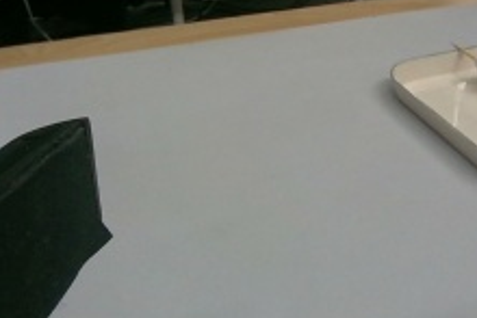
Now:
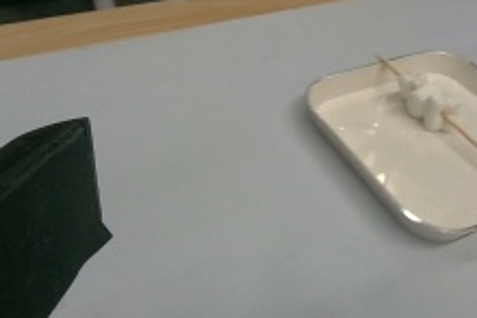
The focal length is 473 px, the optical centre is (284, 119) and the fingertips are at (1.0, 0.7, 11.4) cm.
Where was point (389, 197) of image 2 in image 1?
[475, 146]
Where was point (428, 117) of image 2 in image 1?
out of view
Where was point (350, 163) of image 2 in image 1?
[435, 126]
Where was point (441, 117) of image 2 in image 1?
out of view
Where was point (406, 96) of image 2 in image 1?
out of view
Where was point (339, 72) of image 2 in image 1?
[419, 57]
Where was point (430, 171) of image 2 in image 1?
out of view
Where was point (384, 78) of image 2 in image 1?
[462, 65]
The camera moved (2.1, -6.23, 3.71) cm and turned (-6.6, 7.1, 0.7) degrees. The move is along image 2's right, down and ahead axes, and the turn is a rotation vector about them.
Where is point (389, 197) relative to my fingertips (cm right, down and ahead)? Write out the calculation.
Match in image 1: (475, 146)
Lens distortion: small
Without the rotation = (475, 146) rotated by (6.6, -7.1, -0.7) degrees = (410, 90)
Parallax in y = 90 - 197 = -107 px
Pixels from centre = 90 - 119 = -29 px
Depth = (focal length * move down - pixels from centre * move ahead) / parallax = (473 * (-6.23) - (-29) * 3.71) / (-107) = (-2946.79 - (-107.59)) / (-107) = -2839.2 / (-107) = 26.5 cm
Right of the camera = (x - centre x) * depth / focal length = (389 - 284) * 26.5 / 473 = 5.9 cm
Down from the camera = (y - centre y) * depth / focal length = (197 - 119) * 26.5 / 473 = 4.4 cm
Offset = (right, down, depth) - fingertips = (5.9, 4.4, 26.5) - (1.0, 0.7, 11.4) = (4.9, 3.7, 15.1) cm
Between the fingers? no
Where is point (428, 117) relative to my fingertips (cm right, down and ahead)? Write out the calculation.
Match in image 1: out of view, so can't triangulate
Estimated depth ~ 33.4 cm
Right of the camera = (x - centre x) * depth / focal length = (428 - 284) * 33.4 / 473 = 10.2 cm
Down from the camera = (y - centre y) * depth / focal length = (117 - 119) * 33.4 / 473 = -0.1 cm
Offset = (right, down, depth) - fingertips = (10.2, -0.1, 33.4) - (1.0, 0.7, 11.4) = (9.2, -0.8, 22.0) cm
Between the fingers? no
